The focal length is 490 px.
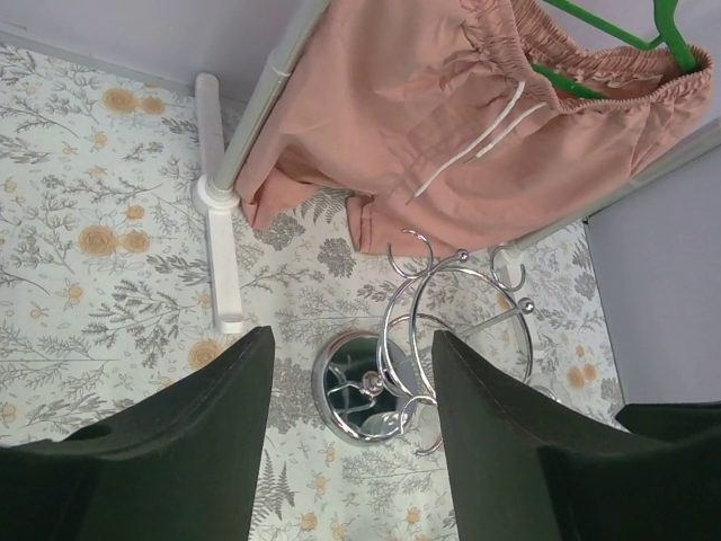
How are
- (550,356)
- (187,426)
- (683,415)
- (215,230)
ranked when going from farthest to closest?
(550,356) → (215,230) → (683,415) → (187,426)

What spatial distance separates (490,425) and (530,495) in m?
0.02

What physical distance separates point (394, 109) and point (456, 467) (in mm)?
440

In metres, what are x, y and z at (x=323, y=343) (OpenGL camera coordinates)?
(-0.048, -0.095, -0.637)

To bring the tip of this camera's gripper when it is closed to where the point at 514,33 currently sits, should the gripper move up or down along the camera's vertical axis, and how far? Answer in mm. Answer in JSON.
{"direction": "up", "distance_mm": 217}

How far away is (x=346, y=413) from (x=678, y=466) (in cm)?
58.7

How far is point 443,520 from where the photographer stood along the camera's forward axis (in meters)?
0.62

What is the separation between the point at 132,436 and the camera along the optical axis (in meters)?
0.07

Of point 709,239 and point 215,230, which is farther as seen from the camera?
point 709,239

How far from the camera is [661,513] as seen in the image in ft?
0.14

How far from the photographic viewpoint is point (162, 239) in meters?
0.59

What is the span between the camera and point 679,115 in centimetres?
50.0

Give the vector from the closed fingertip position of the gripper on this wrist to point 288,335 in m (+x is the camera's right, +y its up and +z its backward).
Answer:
(-0.089, -0.062, -0.468)

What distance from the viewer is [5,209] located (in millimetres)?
524

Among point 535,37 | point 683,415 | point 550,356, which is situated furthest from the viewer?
point 550,356

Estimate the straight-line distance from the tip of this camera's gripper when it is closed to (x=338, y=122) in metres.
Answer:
0.38

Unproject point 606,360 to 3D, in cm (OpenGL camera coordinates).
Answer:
(44.9, -16.3, -87.6)

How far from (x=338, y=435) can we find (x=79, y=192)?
425 millimetres

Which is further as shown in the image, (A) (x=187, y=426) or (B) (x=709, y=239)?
(B) (x=709, y=239)

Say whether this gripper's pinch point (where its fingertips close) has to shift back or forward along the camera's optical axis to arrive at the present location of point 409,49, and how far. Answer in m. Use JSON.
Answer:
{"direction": "forward", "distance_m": 0.262}

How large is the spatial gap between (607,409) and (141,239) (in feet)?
2.59

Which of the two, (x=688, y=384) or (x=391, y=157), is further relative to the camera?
(x=688, y=384)

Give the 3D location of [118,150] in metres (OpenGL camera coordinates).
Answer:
(-0.303, 0.151, -0.607)

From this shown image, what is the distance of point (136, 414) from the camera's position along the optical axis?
0.272 ft

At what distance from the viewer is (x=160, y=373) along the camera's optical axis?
21.02 inches

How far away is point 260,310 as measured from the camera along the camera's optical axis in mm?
613

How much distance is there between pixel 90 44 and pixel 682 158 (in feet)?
3.21
